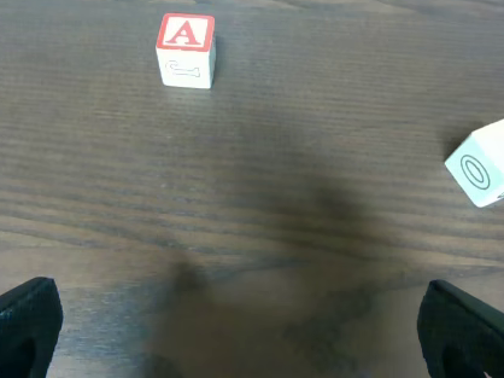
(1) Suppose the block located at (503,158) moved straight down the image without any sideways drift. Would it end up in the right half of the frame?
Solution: yes
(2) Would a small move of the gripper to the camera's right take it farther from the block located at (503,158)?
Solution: no
